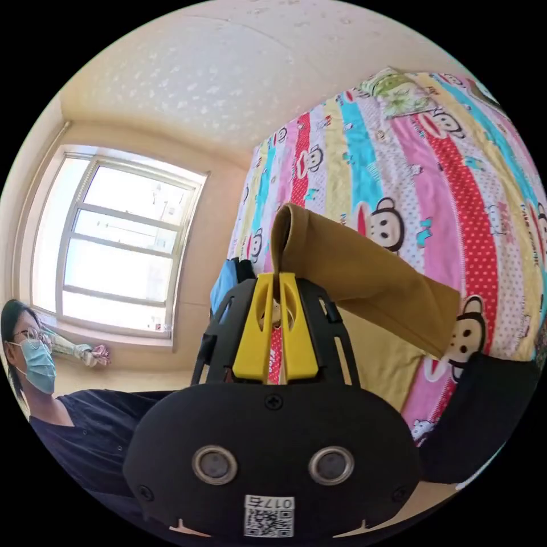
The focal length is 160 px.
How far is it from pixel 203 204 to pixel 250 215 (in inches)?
25.73

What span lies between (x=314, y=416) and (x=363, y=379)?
1.330 ft

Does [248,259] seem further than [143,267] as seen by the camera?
No

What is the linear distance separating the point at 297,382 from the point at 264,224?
0.79m

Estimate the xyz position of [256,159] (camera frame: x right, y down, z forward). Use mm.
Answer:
(-137, -912, 1019)

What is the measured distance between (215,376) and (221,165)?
175.4cm

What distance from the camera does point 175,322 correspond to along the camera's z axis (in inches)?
48.03

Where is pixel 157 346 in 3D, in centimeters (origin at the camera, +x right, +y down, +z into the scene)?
(-103.8, 59.7, 112.8)

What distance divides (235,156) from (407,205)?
153.0 centimetres

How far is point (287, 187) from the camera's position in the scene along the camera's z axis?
691 millimetres

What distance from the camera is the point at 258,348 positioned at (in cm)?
6.8

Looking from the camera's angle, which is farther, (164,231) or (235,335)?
(164,231)

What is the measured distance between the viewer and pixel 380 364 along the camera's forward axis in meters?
0.30

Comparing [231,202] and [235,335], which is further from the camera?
[231,202]

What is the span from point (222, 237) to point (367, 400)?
58.73 inches

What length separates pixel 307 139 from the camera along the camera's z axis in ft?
2.05

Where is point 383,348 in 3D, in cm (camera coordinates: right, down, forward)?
(25.8, 16.1, 30.3)

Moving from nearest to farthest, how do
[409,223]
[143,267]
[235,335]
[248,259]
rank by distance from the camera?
[235,335]
[409,223]
[248,259]
[143,267]

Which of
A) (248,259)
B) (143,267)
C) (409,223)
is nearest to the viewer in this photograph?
(409,223)

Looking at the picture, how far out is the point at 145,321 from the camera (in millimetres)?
1178

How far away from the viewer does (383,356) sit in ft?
0.99

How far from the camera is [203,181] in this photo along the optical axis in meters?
1.23

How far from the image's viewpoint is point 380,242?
35.8 cm
